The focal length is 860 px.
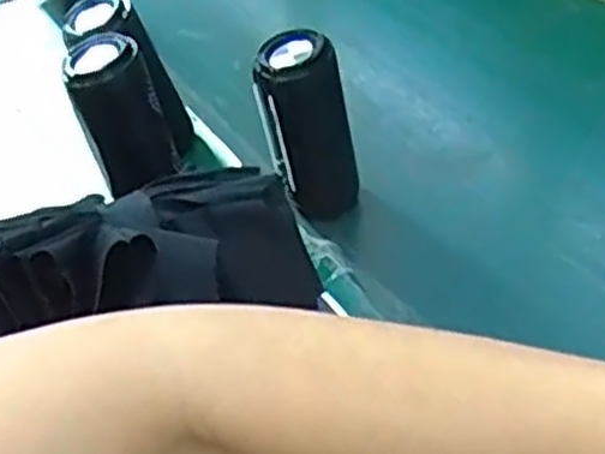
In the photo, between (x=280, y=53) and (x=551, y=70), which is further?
(x=551, y=70)

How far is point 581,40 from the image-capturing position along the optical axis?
840 millimetres

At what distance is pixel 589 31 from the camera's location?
2.770ft

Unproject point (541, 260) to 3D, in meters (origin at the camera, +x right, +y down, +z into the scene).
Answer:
(0.185, 0.025, 0.655)

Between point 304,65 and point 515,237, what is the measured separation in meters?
0.22

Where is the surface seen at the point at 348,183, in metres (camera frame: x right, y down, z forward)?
(0.037, -0.035, 0.684)

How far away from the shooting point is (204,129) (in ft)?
2.53

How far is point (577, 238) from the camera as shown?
65.0 centimetres

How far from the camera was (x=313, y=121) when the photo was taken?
64.5cm

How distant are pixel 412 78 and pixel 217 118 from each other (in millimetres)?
194

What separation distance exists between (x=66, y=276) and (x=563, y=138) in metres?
0.47

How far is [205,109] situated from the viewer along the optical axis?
0.82m

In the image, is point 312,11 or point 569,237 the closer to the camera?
point 569,237

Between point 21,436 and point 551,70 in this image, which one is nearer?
point 21,436

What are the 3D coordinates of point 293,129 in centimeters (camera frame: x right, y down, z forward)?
(-0.7, -7.3, 64.0)

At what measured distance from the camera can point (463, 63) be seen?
863mm

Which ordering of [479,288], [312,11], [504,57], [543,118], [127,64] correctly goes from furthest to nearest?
[312,11] → [504,57] → [543,118] → [479,288] → [127,64]

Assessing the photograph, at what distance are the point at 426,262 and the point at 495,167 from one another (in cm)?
10.4

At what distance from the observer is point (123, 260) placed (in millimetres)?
408

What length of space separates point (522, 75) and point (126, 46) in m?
0.41

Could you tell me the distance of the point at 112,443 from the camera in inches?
10.06

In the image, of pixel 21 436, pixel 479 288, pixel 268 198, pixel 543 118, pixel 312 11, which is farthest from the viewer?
pixel 312 11

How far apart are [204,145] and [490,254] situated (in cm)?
27.2
